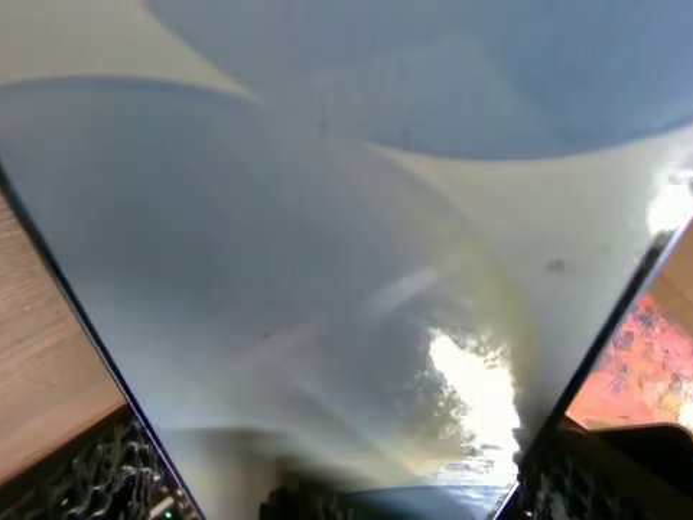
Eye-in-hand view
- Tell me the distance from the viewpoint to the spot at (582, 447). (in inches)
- ~2.9 inches
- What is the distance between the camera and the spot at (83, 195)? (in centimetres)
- ~6.3 centimetres
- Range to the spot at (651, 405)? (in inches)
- ~38.6 inches
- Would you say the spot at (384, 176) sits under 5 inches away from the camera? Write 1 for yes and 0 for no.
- 1
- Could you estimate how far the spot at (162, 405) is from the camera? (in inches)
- ~3.2 inches
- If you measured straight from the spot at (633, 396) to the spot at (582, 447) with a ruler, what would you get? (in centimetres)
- ~112.8 centimetres
